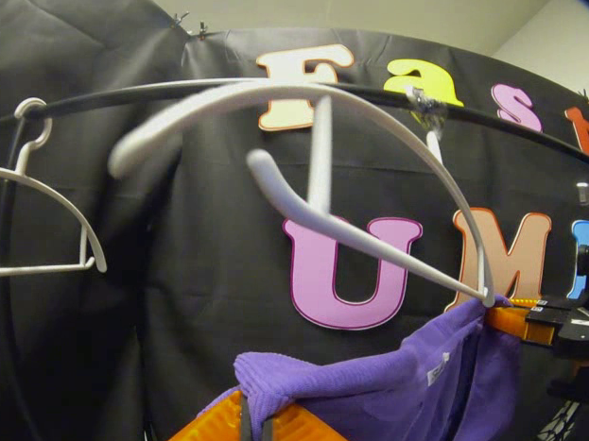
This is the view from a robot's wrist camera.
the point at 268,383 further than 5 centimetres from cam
Yes

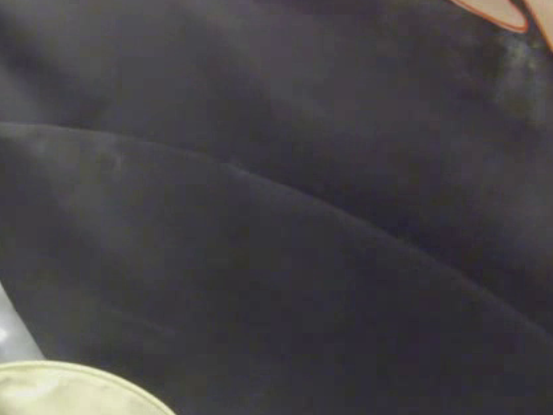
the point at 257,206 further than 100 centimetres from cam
No

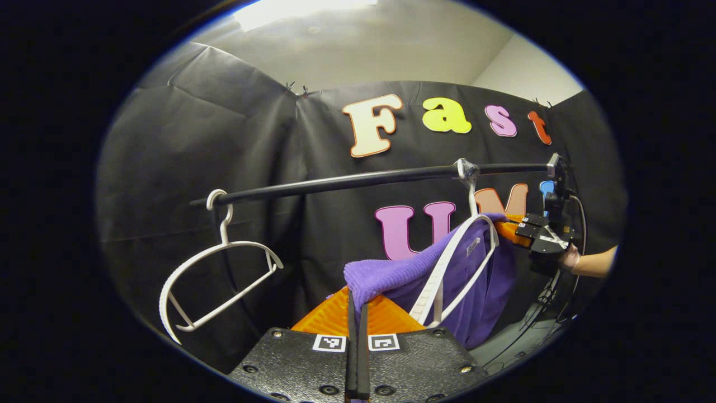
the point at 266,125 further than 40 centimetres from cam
Yes

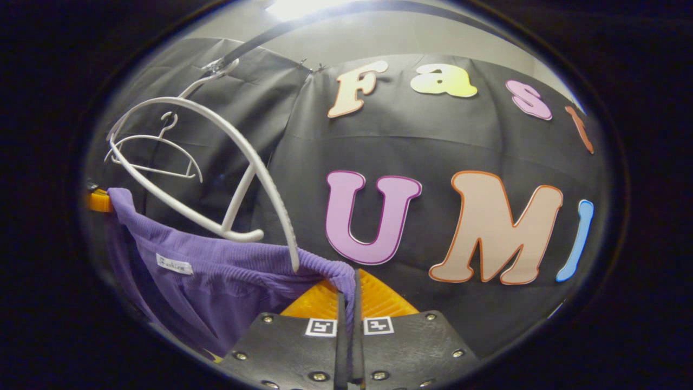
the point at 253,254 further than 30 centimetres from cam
No

